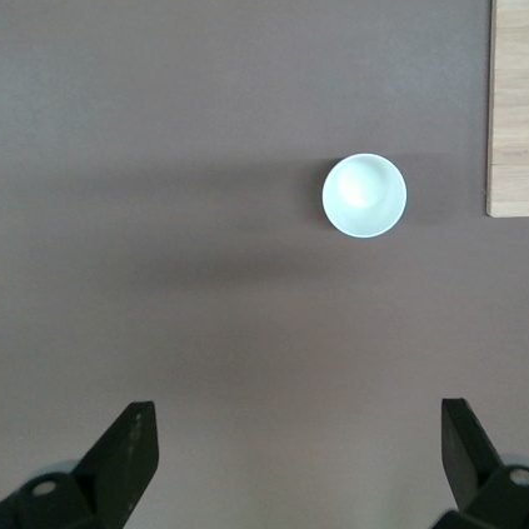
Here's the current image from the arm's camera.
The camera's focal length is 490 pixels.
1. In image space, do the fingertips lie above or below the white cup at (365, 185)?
Below.
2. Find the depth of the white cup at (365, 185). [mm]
509 millimeters.
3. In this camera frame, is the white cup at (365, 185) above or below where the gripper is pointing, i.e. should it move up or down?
Up.
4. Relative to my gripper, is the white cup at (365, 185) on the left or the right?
Right.
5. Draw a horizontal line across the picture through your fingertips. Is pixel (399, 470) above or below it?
Below.
